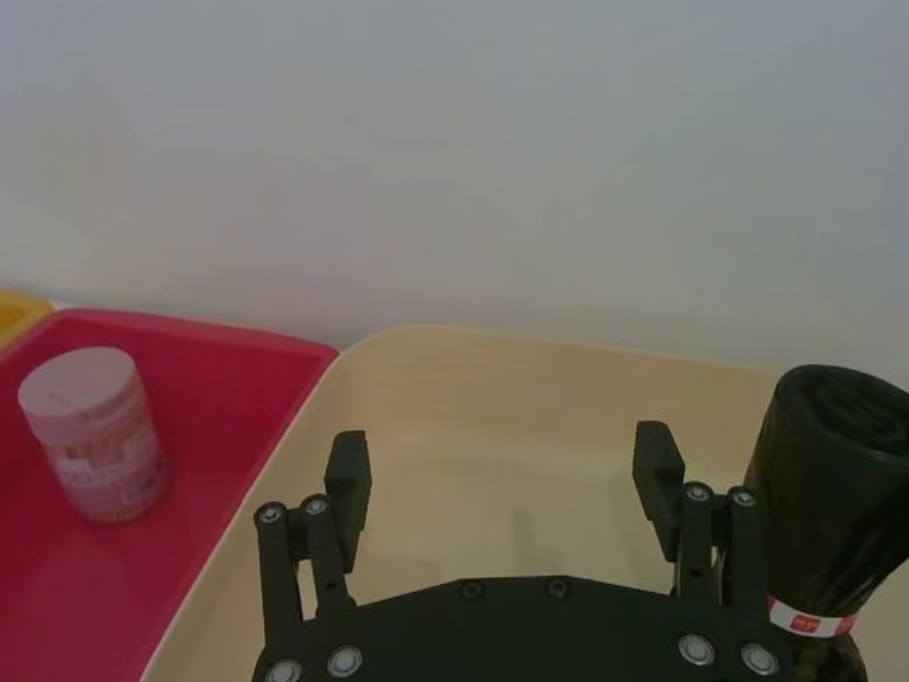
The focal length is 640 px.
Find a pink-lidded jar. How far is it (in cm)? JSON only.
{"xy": [81, 400], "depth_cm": 28.8}
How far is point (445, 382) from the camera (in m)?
0.367
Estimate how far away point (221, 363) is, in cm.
36.0
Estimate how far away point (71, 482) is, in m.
0.306
